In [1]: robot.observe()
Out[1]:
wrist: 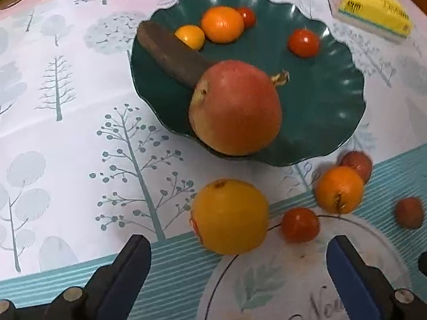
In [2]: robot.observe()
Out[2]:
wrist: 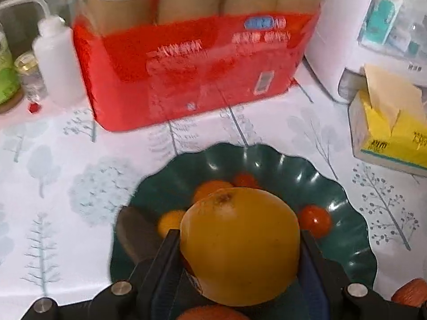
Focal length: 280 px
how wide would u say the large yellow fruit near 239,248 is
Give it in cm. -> Close to 4.8 centimetres.
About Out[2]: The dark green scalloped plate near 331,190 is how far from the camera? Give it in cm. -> It's roughly 28.1 centimetres from the lens.
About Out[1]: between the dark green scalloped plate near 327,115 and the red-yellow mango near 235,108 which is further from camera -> I think the dark green scalloped plate.
